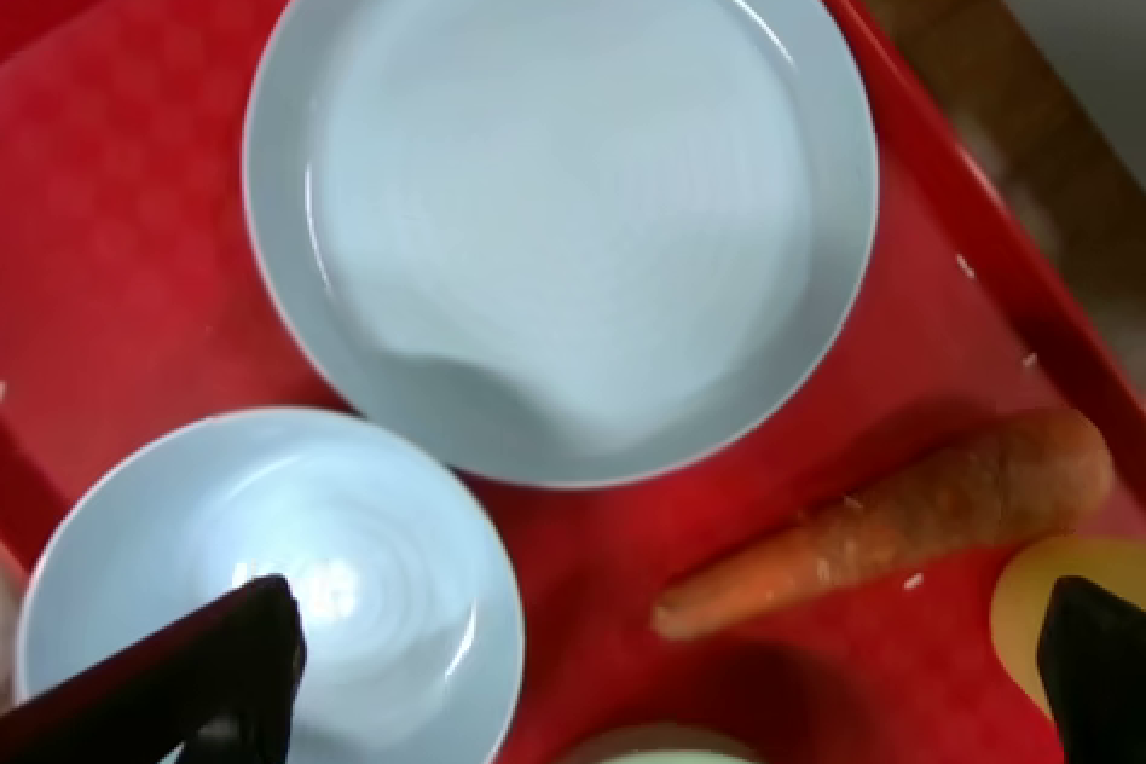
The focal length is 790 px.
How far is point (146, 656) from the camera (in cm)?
7.1
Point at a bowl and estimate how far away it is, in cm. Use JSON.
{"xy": [286, 492], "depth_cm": 23.3}
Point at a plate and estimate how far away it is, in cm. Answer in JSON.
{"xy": [562, 141], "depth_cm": 24.8}
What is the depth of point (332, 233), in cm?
23.5
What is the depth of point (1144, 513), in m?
0.27
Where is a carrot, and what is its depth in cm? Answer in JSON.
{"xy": [1011, 482], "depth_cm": 22.9}
